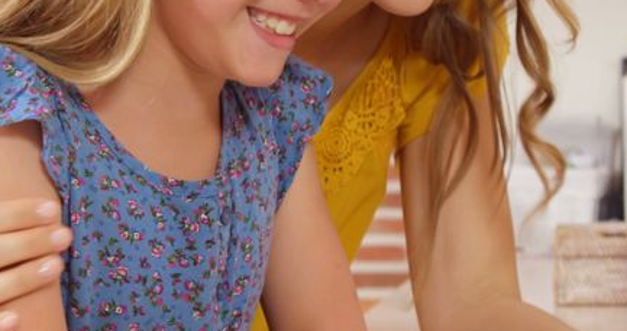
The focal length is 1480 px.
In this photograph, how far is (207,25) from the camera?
0.92 meters

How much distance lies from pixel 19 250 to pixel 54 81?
14cm

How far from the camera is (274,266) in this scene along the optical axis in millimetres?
1064

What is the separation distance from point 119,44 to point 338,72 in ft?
1.65

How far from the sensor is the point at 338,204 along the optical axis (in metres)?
1.43

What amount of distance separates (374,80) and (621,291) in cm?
61

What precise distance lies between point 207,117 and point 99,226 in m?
0.14

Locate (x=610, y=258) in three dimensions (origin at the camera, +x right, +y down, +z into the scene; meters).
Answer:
(0.36, 0.11, 1.82)

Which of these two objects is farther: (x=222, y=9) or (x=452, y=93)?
(x=452, y=93)

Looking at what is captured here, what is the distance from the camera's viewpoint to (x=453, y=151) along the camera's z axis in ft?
4.35

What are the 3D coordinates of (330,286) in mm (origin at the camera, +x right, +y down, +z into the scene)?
(12, 86, 1050)

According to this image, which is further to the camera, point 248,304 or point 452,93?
point 452,93

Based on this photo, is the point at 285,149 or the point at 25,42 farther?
the point at 285,149

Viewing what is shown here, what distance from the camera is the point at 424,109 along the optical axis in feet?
4.49

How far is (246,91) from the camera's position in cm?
106

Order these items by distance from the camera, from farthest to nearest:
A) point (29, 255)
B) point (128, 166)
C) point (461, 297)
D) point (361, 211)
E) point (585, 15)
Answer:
point (585, 15) > point (361, 211) > point (461, 297) > point (128, 166) > point (29, 255)

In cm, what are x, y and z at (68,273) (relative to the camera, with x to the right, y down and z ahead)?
(-15, 7, 91)

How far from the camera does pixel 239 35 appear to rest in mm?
919

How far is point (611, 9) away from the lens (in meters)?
3.05

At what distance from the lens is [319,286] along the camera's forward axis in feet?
3.45

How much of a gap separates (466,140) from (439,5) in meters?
0.13

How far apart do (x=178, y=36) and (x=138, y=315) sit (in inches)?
7.1

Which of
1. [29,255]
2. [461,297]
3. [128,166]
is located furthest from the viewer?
[461,297]
